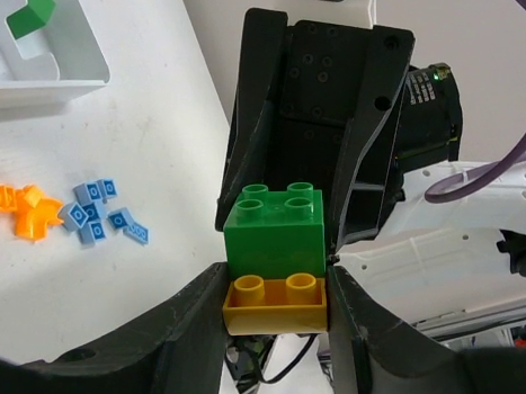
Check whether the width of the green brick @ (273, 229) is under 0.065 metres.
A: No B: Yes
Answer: B: Yes
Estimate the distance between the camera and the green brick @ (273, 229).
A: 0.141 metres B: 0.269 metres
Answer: A: 0.141 metres
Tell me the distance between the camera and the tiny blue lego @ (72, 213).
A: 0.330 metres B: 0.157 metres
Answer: A: 0.330 metres
